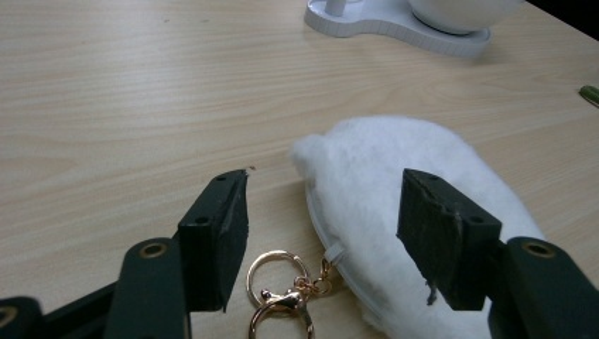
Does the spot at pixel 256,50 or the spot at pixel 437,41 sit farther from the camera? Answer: The spot at pixel 437,41
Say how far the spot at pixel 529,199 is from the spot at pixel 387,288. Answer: Approximately 165mm
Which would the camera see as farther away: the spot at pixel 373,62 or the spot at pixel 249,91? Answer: The spot at pixel 373,62
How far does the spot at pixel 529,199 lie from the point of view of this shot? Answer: Approximately 216mm
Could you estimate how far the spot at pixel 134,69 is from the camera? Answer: Approximately 212mm
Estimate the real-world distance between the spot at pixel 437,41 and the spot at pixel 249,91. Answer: Approximately 234mm
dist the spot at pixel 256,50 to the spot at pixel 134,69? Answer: Approximately 101mm
